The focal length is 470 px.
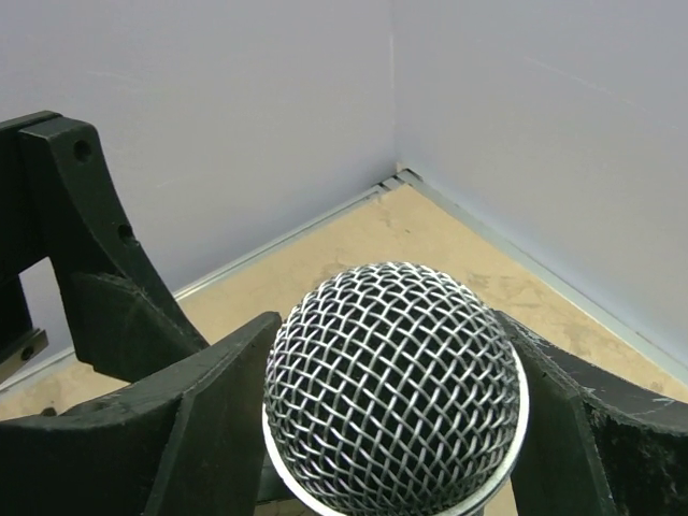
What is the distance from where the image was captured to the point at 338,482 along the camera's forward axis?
99mm

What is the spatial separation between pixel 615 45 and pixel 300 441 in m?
0.445

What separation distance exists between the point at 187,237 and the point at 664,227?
0.574 metres

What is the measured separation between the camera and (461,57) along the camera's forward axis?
0.560 m

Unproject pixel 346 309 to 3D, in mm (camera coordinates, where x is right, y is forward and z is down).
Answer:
(1, 107, 12)

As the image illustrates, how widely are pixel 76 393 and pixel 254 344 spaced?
531mm

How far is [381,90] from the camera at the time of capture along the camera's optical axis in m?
0.697

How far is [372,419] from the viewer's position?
0.095 m

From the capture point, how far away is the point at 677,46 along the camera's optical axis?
1.147 feet

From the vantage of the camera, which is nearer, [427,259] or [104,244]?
[104,244]

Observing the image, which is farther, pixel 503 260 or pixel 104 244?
pixel 503 260

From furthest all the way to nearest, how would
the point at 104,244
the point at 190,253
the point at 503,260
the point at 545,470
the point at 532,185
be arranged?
the point at 190,253
the point at 503,260
the point at 532,185
the point at 104,244
the point at 545,470

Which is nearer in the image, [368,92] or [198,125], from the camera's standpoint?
[198,125]

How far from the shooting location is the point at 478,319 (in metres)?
0.108

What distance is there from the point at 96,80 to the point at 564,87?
0.477 metres

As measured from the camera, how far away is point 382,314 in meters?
0.105

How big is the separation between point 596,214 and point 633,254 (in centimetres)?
5.8

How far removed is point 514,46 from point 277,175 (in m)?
0.357

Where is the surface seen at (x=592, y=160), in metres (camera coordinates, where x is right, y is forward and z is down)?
(0.261, 0.467, -0.102)

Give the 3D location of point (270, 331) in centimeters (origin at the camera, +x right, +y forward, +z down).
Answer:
(-1.9, 12.8, 2.0)

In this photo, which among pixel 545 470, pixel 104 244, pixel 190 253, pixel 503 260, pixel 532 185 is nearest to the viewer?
pixel 545 470

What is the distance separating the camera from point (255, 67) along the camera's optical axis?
1.895ft

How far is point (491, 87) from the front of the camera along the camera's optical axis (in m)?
0.541
